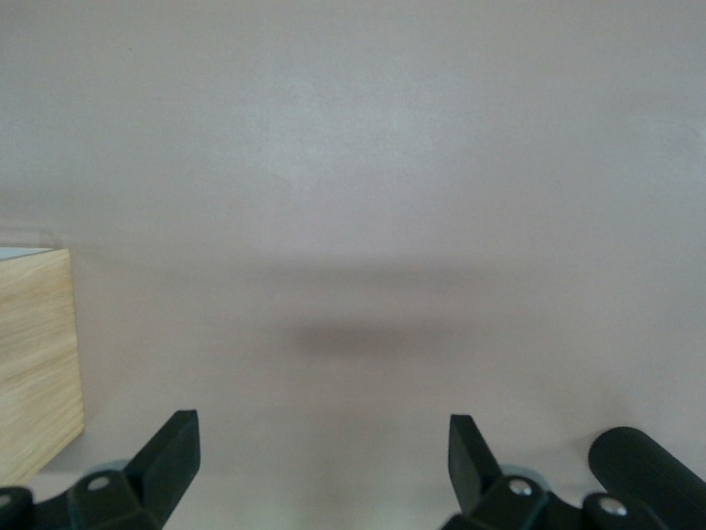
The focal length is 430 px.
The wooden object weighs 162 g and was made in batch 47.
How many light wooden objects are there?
There is one light wooden object.

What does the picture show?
A plain pale surface with a light wooden box-like object at the left edge and black gripper parts along the bottom.

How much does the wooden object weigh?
162 g

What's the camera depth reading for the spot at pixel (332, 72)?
About 51.1 cm.

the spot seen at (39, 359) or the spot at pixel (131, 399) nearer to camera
The spot seen at (39, 359).

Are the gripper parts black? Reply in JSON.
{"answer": "yes"}

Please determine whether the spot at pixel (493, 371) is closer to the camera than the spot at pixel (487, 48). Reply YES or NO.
NO.

